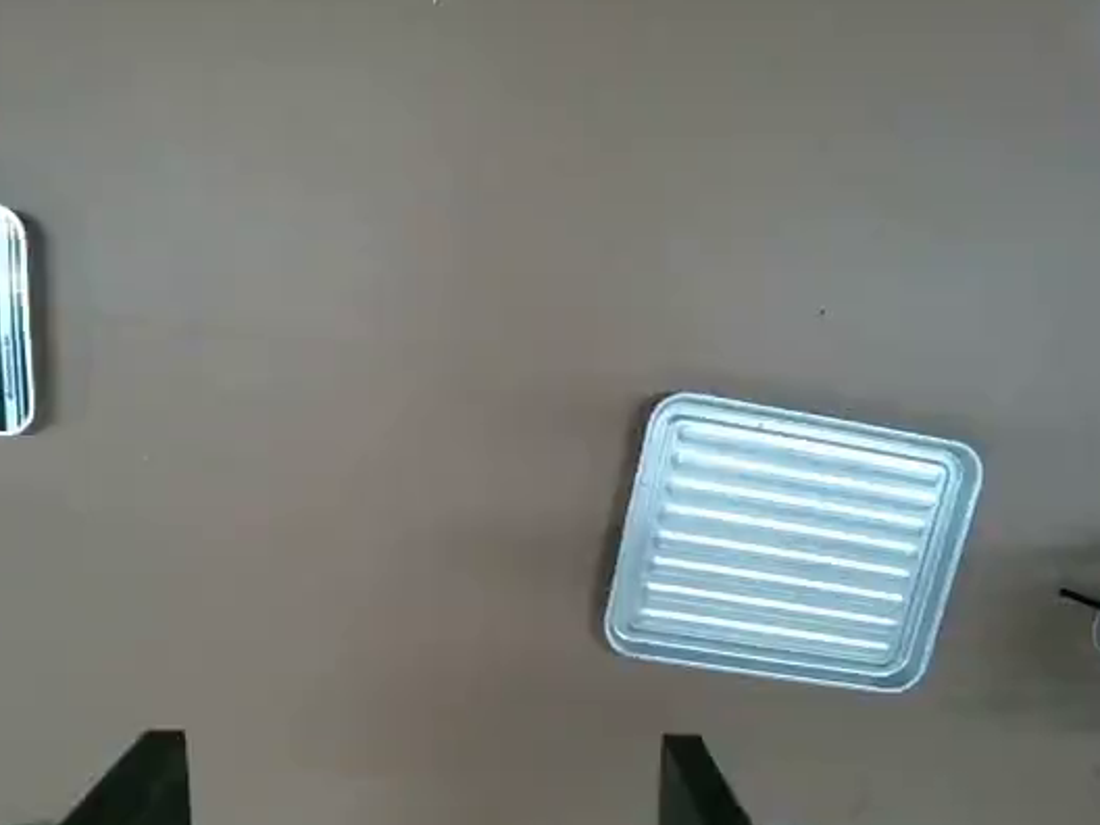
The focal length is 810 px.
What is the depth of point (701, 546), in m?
0.59
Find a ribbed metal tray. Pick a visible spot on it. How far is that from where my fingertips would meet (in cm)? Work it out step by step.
Where the fingertips would meet: pixel (429, 746), depth ≈ 15.6 cm
Ribbed metal tray: pixel (794, 540), depth ≈ 60.0 cm
Forward = object depth - fingertip depth = 60.0 - 15.6 = 44.4 cm
Right of the fingertips ≈ 24.8 cm
Down from the fingertips ≈ -0.9 cm
Distance = √(forward² + right² + down²) = √(44.4² + 24.8² + (-0.9)²) = 50.9 cm
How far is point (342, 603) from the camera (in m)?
0.59
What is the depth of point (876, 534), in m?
0.60
